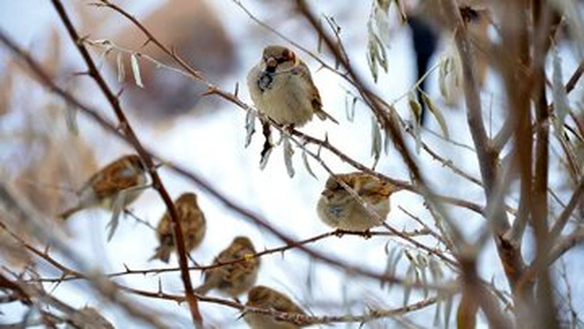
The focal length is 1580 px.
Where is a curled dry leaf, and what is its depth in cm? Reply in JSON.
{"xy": [416, 118], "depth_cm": 141.3}
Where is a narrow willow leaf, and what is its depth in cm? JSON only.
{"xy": [558, 93], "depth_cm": 123.6}
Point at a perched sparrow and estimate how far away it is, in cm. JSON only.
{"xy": [285, 87], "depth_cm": 204.2}
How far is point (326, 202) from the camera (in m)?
2.10
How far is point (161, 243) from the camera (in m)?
2.46
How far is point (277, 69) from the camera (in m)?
2.07
